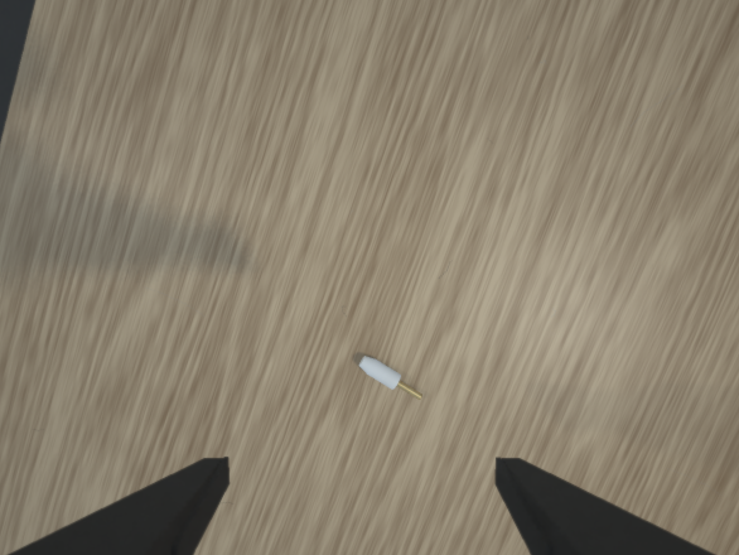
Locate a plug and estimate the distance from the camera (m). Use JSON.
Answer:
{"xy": [386, 376], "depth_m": 0.252}

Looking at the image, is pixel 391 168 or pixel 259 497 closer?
pixel 391 168

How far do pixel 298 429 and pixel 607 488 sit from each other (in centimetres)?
20.0

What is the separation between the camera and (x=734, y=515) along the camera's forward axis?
10.79 inches

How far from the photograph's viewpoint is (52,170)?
0.811ft

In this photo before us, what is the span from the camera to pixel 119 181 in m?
0.25

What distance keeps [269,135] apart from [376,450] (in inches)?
8.00

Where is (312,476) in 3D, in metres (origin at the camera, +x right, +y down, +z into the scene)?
(-0.037, 0.127, 0.270)

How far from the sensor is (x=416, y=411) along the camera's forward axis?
10.44 inches

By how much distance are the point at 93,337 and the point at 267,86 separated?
0.18 metres

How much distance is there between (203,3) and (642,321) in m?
0.32

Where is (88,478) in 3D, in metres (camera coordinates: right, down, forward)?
(-0.180, 0.129, 0.269)

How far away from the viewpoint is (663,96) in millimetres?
245

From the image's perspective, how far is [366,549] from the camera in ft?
0.90

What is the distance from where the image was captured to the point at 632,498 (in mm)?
272

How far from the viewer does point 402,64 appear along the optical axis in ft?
0.79
